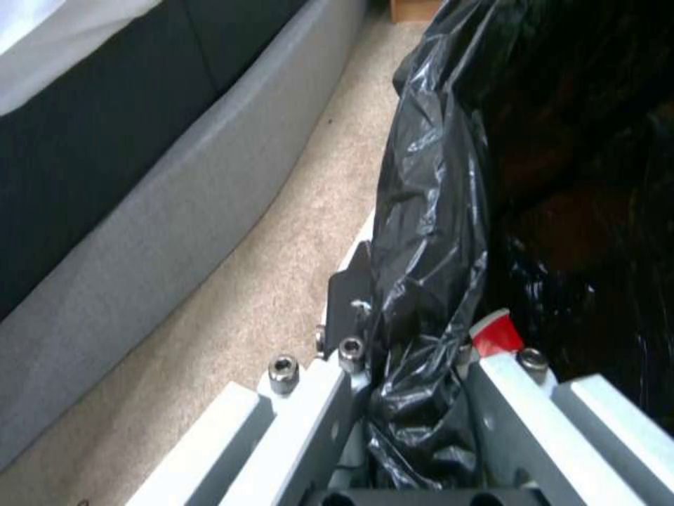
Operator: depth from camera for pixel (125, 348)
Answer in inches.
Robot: 20.7 inches
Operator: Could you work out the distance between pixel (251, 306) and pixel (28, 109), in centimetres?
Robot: 31.5 centimetres
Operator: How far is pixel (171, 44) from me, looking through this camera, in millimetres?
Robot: 449 millimetres
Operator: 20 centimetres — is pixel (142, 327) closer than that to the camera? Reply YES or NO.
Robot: NO
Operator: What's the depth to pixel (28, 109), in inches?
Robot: 12.7 inches
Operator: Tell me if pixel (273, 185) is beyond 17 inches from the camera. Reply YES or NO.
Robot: YES
